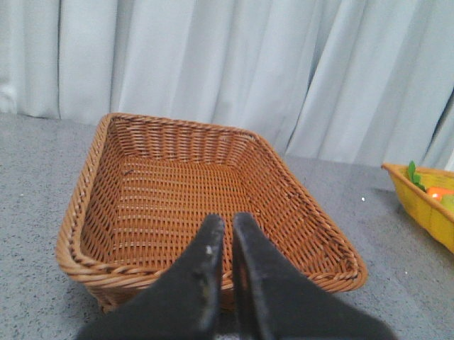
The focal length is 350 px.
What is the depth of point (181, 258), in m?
0.081
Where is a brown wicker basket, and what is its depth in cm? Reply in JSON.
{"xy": [157, 173], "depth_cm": 47.3}
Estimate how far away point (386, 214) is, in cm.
56.2
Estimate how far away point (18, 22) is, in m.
0.501
